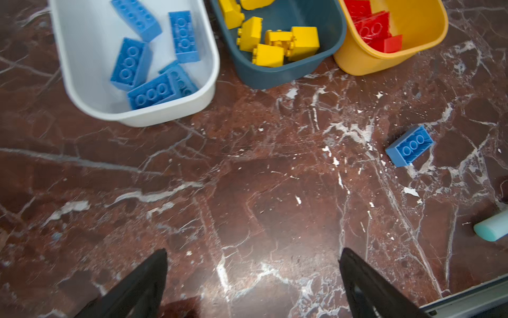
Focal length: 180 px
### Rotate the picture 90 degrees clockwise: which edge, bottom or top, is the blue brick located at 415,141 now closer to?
bottom

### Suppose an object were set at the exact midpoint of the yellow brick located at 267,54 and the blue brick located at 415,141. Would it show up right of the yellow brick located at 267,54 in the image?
yes

